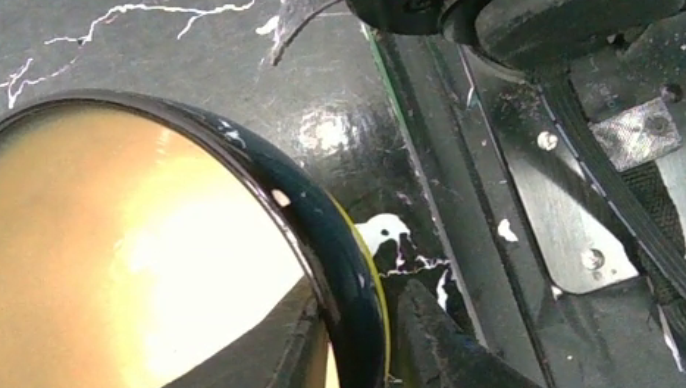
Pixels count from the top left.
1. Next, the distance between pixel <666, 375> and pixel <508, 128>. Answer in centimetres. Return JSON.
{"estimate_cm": 9.3}
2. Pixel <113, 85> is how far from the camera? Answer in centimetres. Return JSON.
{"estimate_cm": 24.9}
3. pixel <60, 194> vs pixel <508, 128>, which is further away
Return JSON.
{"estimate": "pixel <508, 128>"}
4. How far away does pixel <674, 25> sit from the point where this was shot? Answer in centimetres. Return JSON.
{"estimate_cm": 19.3}
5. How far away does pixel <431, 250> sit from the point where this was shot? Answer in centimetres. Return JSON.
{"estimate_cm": 21.4}
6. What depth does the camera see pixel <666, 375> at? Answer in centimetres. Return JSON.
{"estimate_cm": 19.4}
